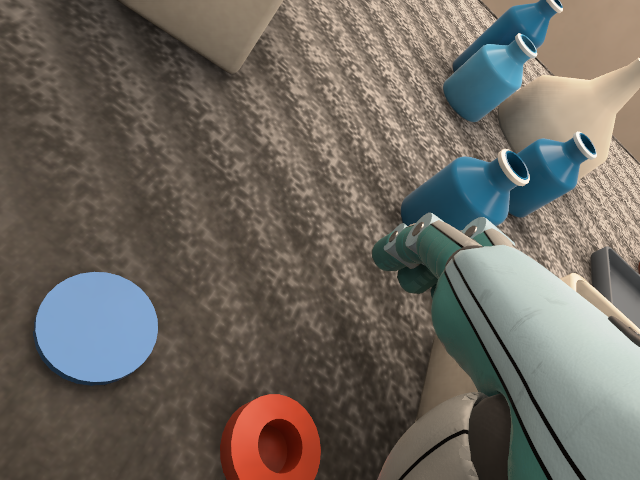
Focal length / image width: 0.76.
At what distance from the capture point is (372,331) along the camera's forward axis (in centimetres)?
26.3

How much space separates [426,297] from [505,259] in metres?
0.180

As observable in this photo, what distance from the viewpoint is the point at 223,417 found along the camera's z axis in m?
0.196

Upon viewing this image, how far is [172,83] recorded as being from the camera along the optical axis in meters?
0.264

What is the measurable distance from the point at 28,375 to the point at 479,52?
15.73 inches

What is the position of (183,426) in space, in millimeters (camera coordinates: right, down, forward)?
(-51, 70, 186)

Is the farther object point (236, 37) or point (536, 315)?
point (236, 37)

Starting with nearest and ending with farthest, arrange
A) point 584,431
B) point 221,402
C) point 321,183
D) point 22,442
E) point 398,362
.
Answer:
point 584,431, point 22,442, point 221,402, point 398,362, point 321,183

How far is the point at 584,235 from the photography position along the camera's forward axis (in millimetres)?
479

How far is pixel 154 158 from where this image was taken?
23.5cm

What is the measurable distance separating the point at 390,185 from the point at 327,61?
4.18 inches

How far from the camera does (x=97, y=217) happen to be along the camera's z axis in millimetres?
205

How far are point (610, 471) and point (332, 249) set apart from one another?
21.1cm

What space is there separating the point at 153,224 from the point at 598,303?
209mm

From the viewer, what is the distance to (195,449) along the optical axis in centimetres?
18.5

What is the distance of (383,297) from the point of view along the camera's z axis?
0.918 ft

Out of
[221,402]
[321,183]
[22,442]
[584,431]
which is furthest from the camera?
[321,183]

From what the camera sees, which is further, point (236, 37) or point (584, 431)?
point (236, 37)

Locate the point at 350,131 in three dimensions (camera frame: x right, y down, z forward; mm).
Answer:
(21, -74, 337)

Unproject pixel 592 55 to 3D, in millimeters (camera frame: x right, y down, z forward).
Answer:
(1032, -699, 1869)

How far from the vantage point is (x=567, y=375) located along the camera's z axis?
0.270 feet

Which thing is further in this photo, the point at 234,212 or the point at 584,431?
the point at 234,212

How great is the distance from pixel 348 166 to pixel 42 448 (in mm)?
223
